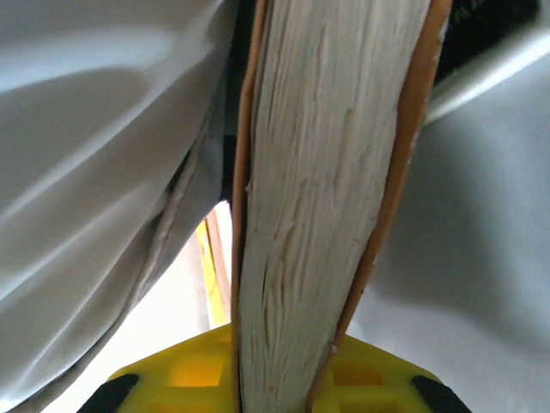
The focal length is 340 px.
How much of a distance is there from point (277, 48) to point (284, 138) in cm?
1.3

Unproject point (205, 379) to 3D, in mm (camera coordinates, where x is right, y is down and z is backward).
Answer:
(-15, 36, -71)

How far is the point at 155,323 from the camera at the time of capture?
777 millimetres

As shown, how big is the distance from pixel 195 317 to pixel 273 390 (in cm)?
81.0

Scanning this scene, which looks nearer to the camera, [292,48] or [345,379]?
[292,48]

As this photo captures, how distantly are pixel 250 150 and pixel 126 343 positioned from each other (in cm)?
82.9

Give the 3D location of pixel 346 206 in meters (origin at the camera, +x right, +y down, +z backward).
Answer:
(0.011, -0.001, -0.053)

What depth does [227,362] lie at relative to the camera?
0.069 metres

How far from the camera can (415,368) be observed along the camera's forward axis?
6.7 centimetres

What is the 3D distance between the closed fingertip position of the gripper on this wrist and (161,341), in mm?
782

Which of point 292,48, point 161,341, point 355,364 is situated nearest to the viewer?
point 292,48

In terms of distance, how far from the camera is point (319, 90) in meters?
0.050

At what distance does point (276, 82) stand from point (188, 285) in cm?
81.6

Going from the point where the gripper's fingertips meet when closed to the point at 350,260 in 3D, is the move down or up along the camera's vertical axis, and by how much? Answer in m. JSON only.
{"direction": "up", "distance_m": 0.028}

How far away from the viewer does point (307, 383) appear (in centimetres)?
6.1

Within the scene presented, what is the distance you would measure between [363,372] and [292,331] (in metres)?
0.024

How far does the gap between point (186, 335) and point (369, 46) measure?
85.1 cm

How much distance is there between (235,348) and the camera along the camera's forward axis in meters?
0.062

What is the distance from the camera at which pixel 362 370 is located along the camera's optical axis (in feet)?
0.232

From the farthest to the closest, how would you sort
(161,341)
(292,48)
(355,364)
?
(161,341) > (355,364) > (292,48)

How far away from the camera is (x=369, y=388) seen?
6.0 cm

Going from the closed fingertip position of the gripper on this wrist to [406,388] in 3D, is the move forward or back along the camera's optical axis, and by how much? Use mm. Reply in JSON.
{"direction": "back", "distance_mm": 34}

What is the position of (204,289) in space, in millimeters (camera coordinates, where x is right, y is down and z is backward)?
(-173, 196, -827)

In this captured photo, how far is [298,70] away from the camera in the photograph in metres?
0.050

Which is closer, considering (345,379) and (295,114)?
(295,114)

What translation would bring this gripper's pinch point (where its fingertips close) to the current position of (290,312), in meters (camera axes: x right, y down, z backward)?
(0.002, -0.019, 0.036)

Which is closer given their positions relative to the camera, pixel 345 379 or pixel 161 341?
pixel 345 379
